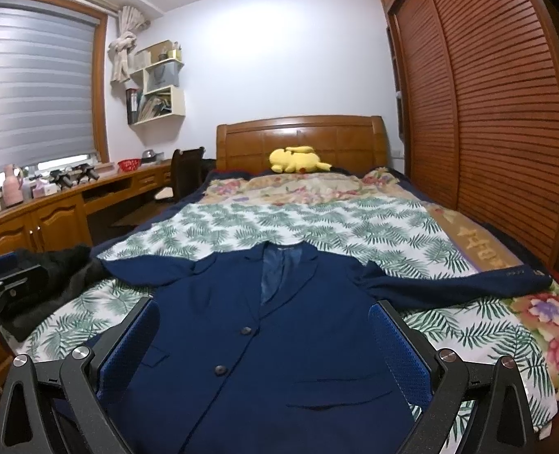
The range from the camera to the navy blue suit jacket at [263, 345] is 35.6 centimetres.
The range from the camera to the leaf-print bedspread at [312, 222] is 93.4 centimetres.
The range from the camera to the black garment at [55, 284] is 41.2 centimetres.
The range from the camera to the spot at pixel [281, 284] is 55.2 centimetres.
The range from the camera to the spot at pixel [414, 94] is 134.1 centimetres.
